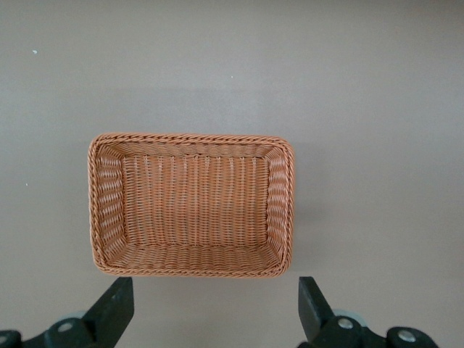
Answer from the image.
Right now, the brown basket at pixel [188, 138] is 12.8 inches from the gripper tips.
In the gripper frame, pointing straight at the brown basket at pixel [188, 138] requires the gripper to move up.
